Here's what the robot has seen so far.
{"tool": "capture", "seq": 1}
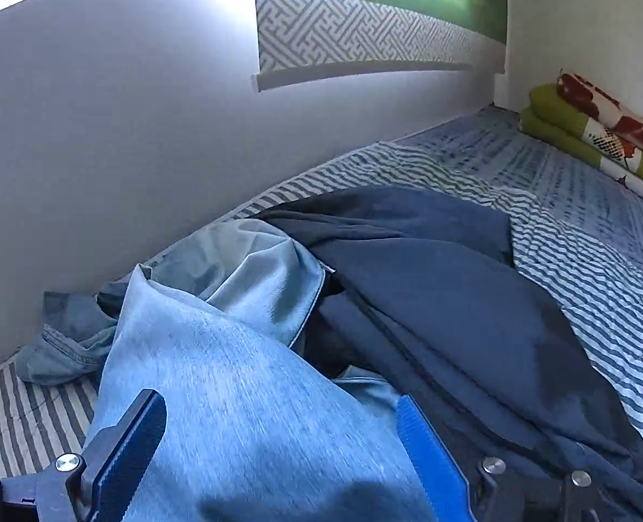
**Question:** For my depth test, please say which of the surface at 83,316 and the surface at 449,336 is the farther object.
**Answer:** the surface at 83,316

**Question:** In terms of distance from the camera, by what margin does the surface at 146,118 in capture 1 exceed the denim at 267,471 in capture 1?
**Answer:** ~0.251 m

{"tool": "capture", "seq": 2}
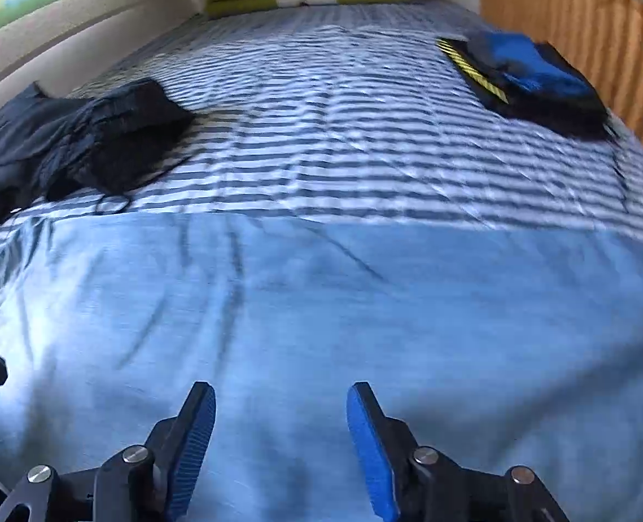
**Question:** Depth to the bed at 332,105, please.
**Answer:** ~0.365 m

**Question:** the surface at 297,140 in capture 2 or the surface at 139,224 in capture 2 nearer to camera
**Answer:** the surface at 139,224 in capture 2

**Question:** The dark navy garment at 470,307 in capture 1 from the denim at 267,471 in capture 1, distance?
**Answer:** ~0.170 m

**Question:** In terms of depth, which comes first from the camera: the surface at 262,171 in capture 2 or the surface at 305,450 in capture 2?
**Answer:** the surface at 305,450 in capture 2

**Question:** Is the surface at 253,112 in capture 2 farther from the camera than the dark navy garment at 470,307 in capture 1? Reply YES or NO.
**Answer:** YES

